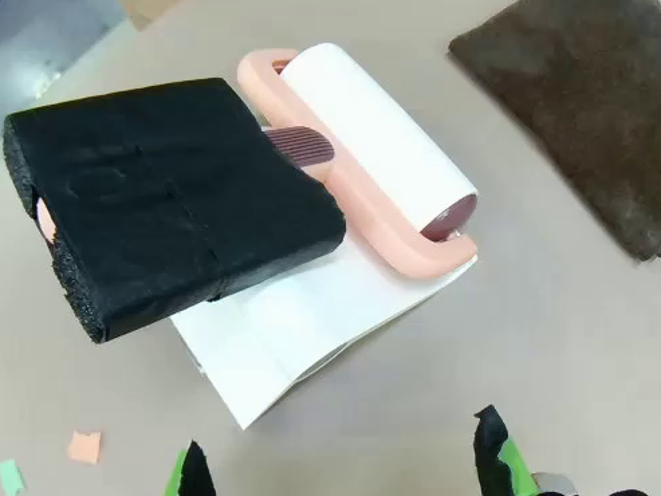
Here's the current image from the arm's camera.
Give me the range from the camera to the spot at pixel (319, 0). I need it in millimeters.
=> The camera is 294 millimeters from the spot at pixel (319, 0).
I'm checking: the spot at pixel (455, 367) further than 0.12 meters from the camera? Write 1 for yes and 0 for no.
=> 1
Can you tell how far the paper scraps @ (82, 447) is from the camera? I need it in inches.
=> The depth is 9.4 inches.
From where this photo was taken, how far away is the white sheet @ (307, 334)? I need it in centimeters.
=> Its depth is about 15.4 centimeters.
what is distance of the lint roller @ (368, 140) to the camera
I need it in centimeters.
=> The camera is 20.3 centimeters from the lint roller @ (368, 140).
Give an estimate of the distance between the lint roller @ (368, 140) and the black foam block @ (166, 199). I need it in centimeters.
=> roughly 9.9 centimeters
